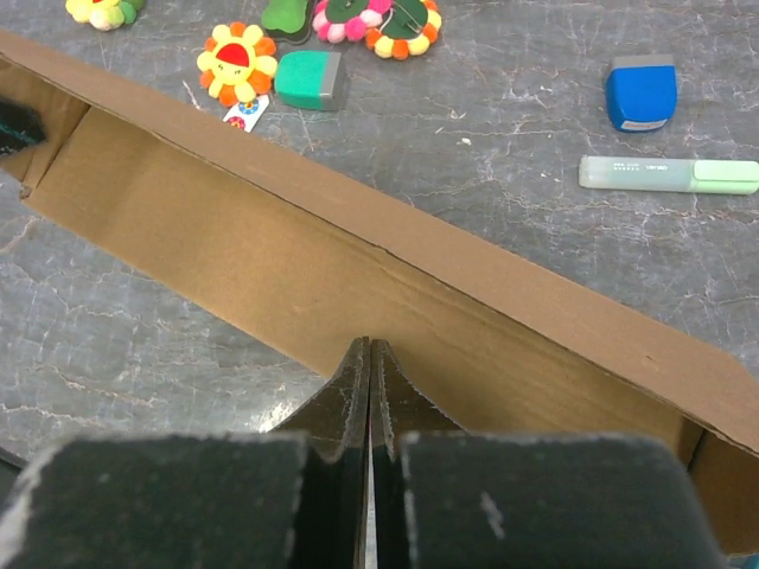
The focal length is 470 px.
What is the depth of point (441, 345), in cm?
14.4
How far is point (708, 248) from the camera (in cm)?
32.1
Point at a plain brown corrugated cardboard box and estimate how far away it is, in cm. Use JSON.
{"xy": [310, 260], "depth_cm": 16.1}
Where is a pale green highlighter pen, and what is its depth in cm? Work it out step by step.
Pixel: (601, 172)
Opposite edges: (668, 191), (669, 159)
Apparent size = √((669 - 668)² + (191 - 159)²) = 32 px
Real size ≈ 2.2 cm
Depth = focal length × real size / apparent size = 470 × 2.2 / 32 = 32.3 cm
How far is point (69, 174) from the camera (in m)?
0.181
